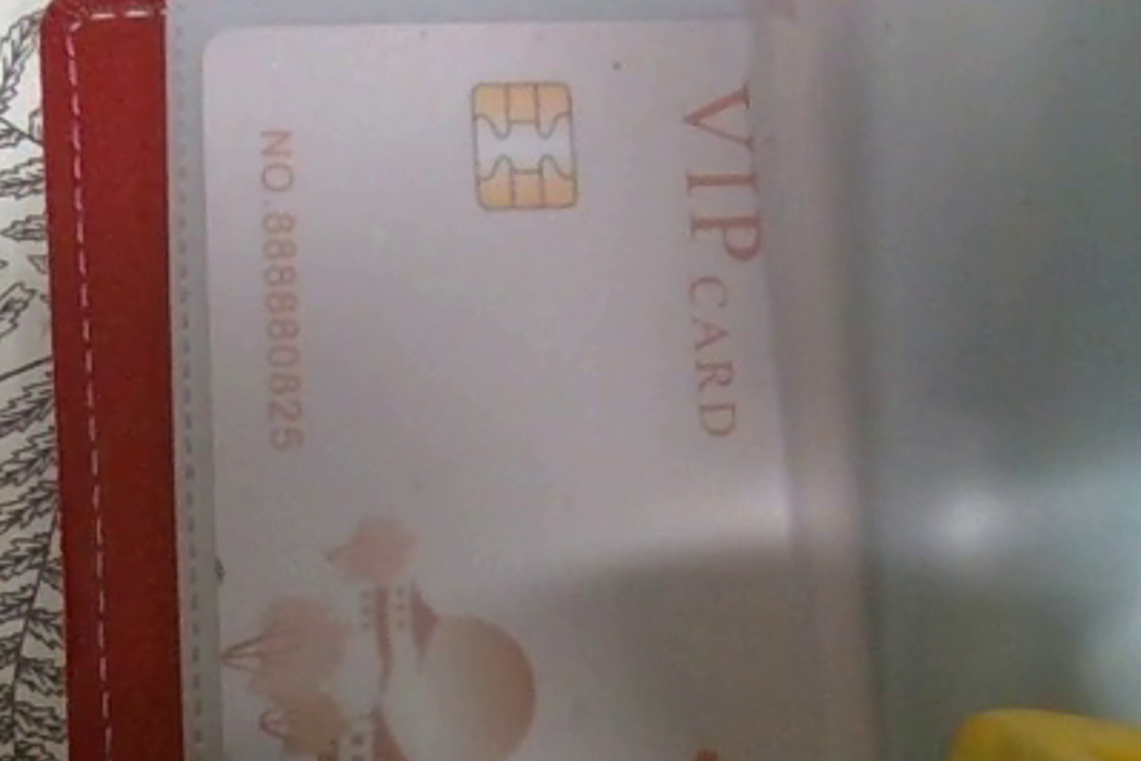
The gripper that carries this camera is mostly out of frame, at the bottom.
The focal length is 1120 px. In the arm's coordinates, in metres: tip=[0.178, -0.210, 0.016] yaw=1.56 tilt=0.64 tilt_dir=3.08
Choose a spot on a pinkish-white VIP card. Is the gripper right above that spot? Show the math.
Pinkish-white VIP card: pixel (504, 522)
Where the gripper would land: (474, 758)
Error right in the image: about 0.003 m
Error up in the image: about 0.020 m
Image right, in the arm's axes = (cos(yaw), sin(yaw)) = (cos(1.56), sin(1.56)) = (0.011, 1.000)
Image up, in the arm's axes = (-sin(yaw), cos(yaw)) = (-1.000, 0.011)
Move = error right * image right + error up * image up = 0.003 * (0.011, 1.000) + 0.020 * (-1.000, 0.011) = (-0.020, 0.003) m
Target = tip + move = (0.178, -0.210) + (-0.020, 0.003) = (0.158, -0.207) m
Distance to move = sqrt((-0.020)^2 + 0.003^2) = 0.02022 m
Lined up (within 0.02 m)? 0.02022 >= 0.02, so no
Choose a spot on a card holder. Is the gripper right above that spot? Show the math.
Card holder: pixel (115, 522)
Where the gripper would land: (474, 758)
Error right in the image: about -0.030 m
Error up in the image: about 0.021 m
Image right, in the arm's axes = (cos(yaw), sin(yaw)) = (cos(1.56), sin(1.56)) = (0.011, 1.000)
Image up, in the arm's axes = (-sin(yaw), cos(yaw)) = (-1.000, 0.011)
Move = error right * image right + error up * image up = -0.030 * (0.011, 1.000) + 0.021 * (-1.000, 0.011) = (-0.021, -0.030) m
Target = tip + move = (0.178, -0.210) + (-0.021, -0.030) = (0.157, -0.240) m
Distance to move = sqrt((-0.021)^2 + (-0.030)^2) = 0.037 m
Lined up (within 0.02 m)? 0.037 >= 0.02, so no
